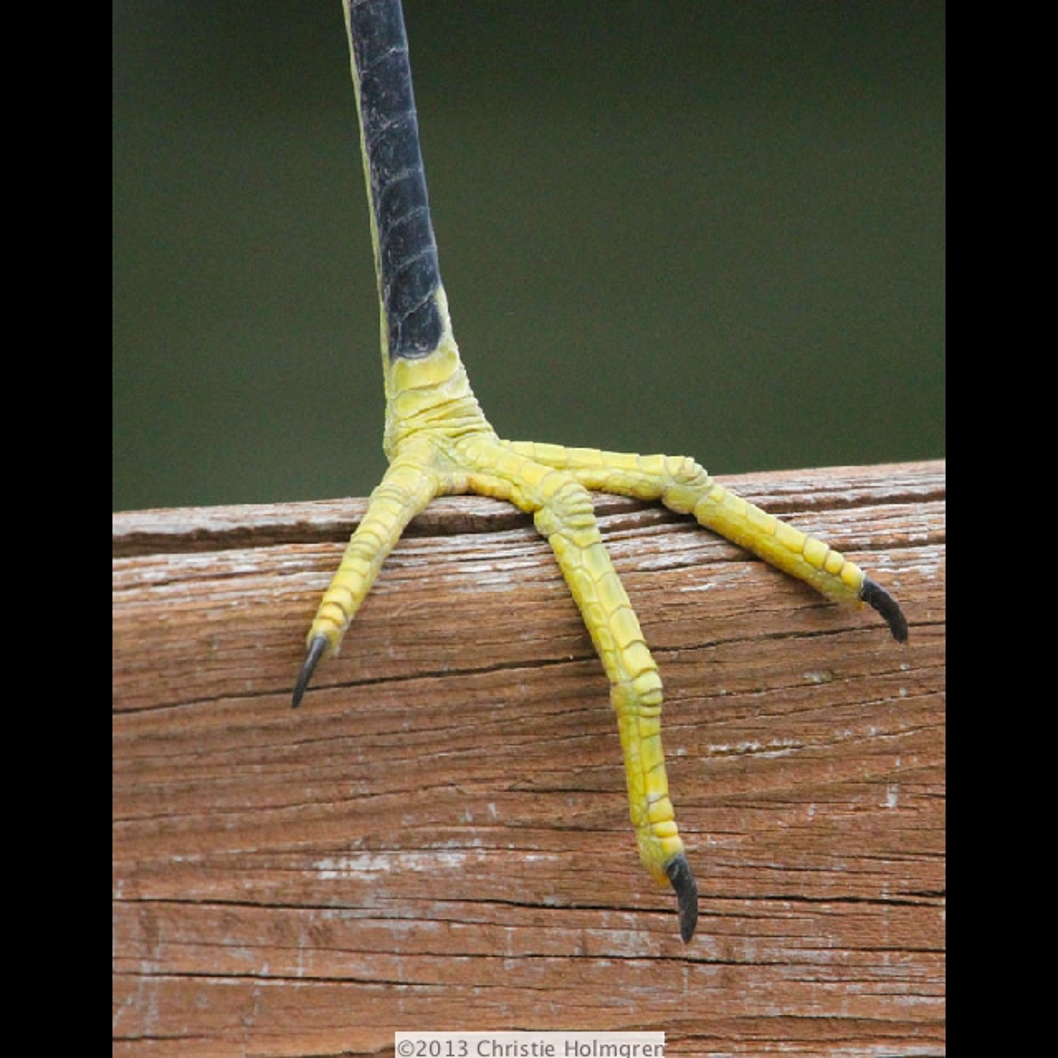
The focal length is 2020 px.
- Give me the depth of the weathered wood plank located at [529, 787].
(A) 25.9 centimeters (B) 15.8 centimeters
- (A)
